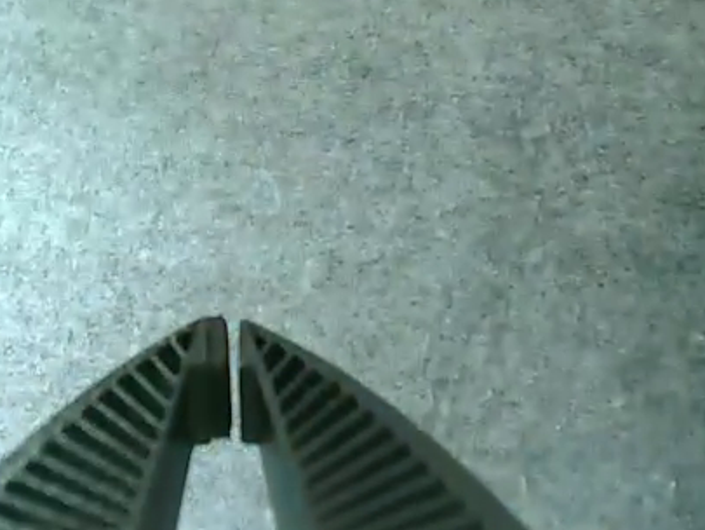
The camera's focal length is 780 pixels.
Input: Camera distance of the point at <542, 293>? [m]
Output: 0.342
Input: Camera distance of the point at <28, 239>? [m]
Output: 0.387
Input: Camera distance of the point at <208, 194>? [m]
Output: 0.378
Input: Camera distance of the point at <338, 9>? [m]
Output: 0.391
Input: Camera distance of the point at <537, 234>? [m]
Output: 0.348
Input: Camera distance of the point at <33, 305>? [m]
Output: 0.378
